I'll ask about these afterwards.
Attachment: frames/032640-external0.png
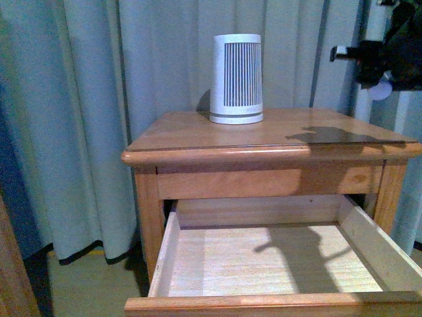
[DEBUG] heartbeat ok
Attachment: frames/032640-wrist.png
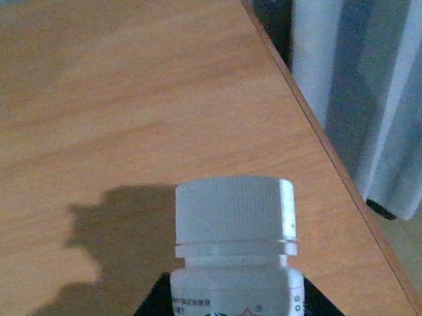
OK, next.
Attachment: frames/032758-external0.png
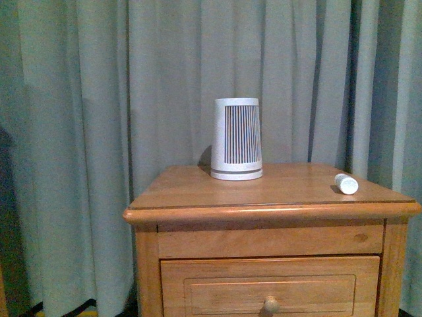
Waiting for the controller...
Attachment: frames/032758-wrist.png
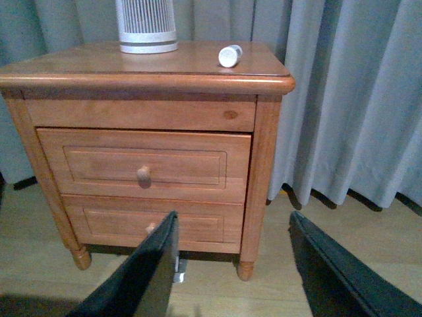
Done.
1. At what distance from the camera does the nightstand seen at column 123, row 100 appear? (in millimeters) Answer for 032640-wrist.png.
293 mm.
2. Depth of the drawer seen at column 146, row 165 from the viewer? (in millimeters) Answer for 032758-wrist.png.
That's 490 mm.
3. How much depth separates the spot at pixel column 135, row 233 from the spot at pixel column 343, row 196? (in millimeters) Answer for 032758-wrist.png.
About 257 mm.
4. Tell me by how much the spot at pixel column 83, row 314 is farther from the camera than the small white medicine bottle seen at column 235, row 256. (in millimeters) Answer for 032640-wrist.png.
The gap is 112 mm.
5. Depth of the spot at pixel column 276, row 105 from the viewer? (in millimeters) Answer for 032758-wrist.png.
I'd say 409 mm.
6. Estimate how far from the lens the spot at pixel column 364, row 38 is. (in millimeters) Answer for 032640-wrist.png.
It's about 466 mm away.
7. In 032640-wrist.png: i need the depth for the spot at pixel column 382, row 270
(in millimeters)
195 mm.
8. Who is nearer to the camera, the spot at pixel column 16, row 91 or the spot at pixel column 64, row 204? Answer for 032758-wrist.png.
the spot at pixel column 16, row 91
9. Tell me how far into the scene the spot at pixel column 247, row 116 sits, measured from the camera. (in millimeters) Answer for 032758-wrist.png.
Its depth is about 424 mm.
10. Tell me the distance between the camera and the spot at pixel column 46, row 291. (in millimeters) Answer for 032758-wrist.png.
Its depth is about 629 mm.
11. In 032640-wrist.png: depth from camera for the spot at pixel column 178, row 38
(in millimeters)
334 mm from the camera.
